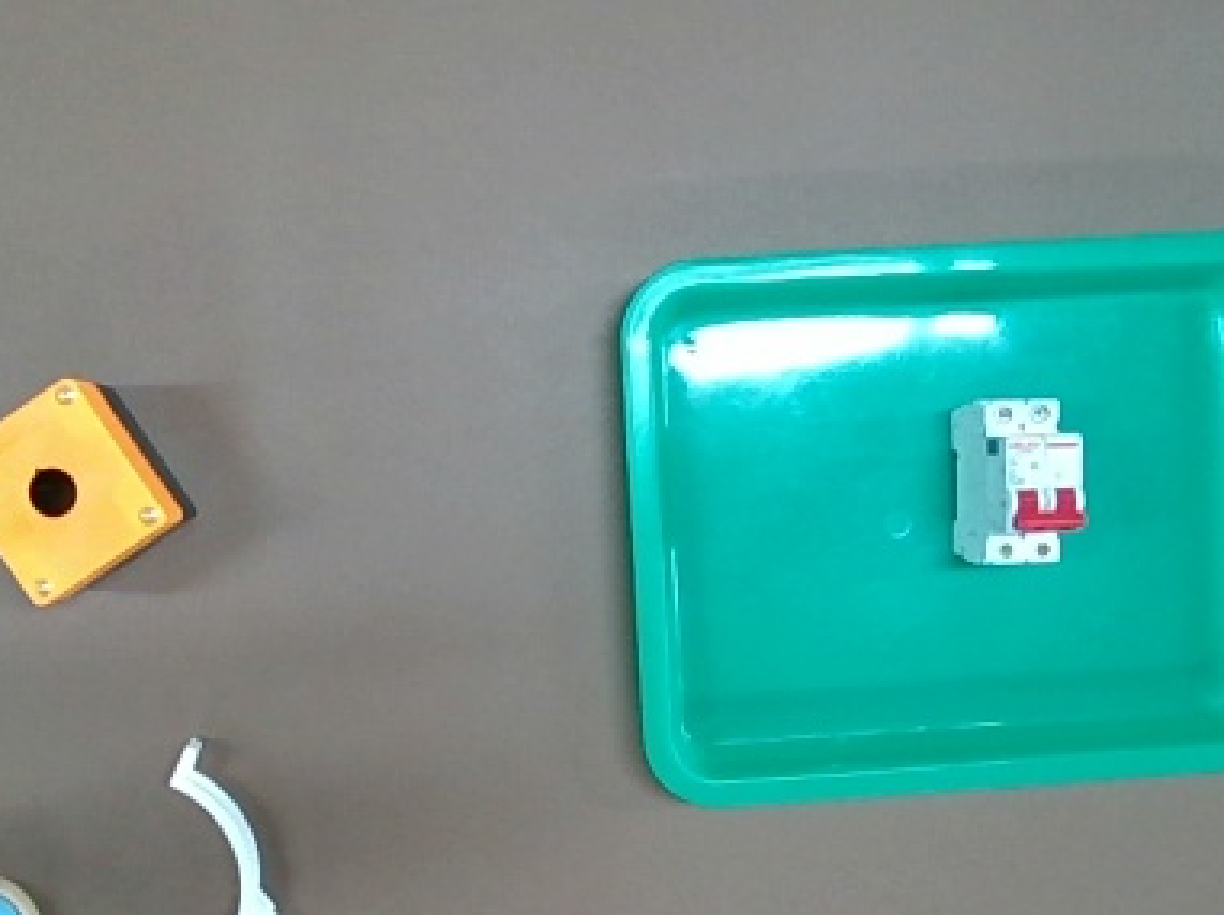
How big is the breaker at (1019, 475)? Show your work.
True size: about 7.7 cm
Edge pixels: (1017, 398), (1022, 562)
Size in the image = sqrt((1022 - 1017)^2 + (562 - 398)^2) = 164 px
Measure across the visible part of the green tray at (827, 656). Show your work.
True size: about 26.1 cm
Edge pixels: (958, 249), (990, 784)
Size in the image = sqrt((990 - 958)^2 + (784 - 249)^2) = 536 px
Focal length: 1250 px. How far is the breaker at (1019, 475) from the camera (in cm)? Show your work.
Depth = focal length * true size / size in the image = 1250 * 7.7 / 164 = 58.7 cm
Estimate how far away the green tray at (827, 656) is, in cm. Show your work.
Depth = focal length * true size / size in the image = 1250 * 26.1 / 536 = 60.9 cm
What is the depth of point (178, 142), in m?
0.601
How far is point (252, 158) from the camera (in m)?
0.603
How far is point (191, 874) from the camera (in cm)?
63.3
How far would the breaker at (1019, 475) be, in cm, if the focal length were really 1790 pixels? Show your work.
Depth = focal length * true size / size in the image = 1790 * 7.7 / 164 = 84.0 cm
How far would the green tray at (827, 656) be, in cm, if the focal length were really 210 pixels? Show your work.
Depth = focal length * true size / size in the image = 210 * 26.1 / 536 = 10.2 cm
